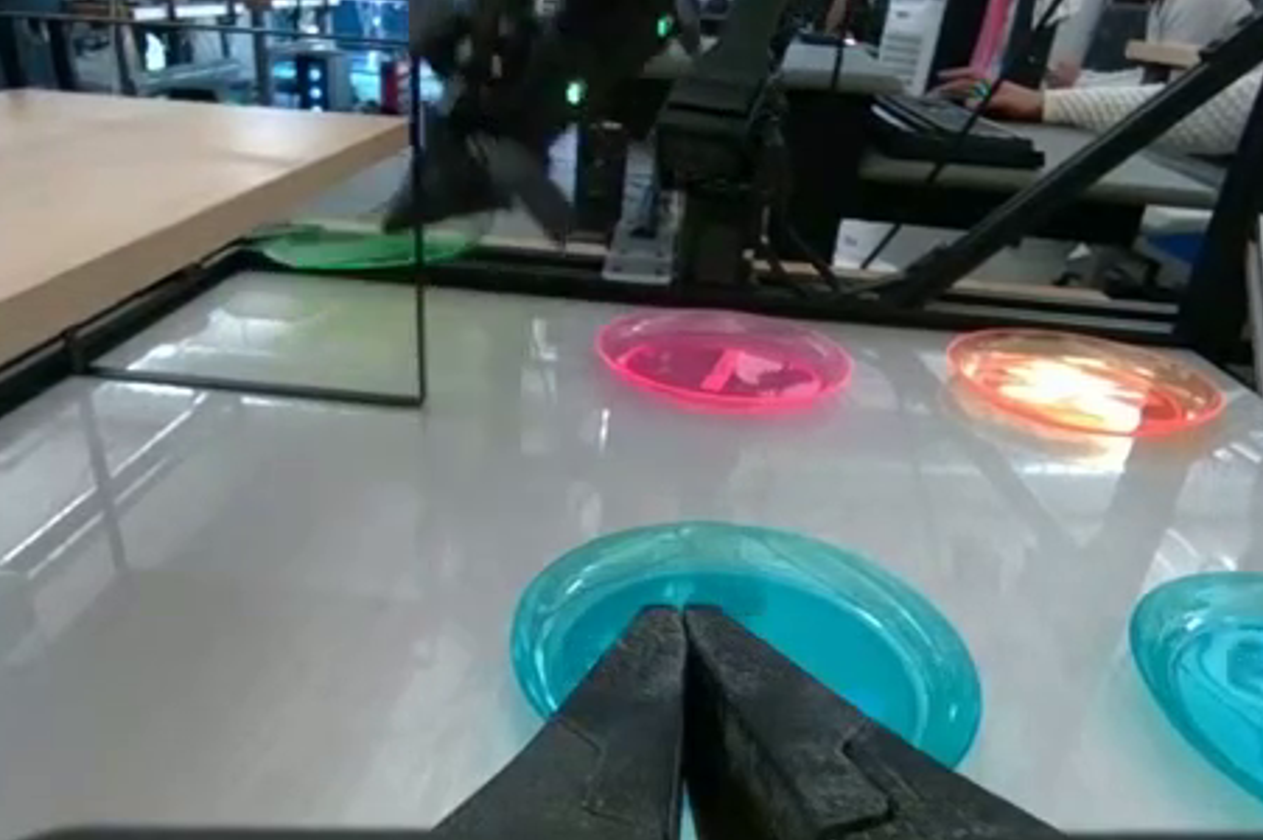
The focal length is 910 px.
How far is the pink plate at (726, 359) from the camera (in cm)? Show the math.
Physical size ≈ 15.4 cm
Edges: (596, 351), (850, 374)
Apparent size = √((850 - 596)² + (374 - 351)²) = 255 px
Distance = focal length × physical size / apparent size = 910 × 15.4 / 255 = 55.0 cm
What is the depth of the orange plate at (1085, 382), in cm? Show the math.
Physical size ≈ 16.4 cm
Edges: (948, 371), (1224, 398)
Apparent size = √((1224 - 948)² + (398 - 371)²) = 277 px
Distance = focal length × physical size / apparent size = 910 × 16.4 / 277 = 53.9 cm
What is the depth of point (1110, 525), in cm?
42.0
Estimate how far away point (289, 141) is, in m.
0.357
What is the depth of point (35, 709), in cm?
27.8
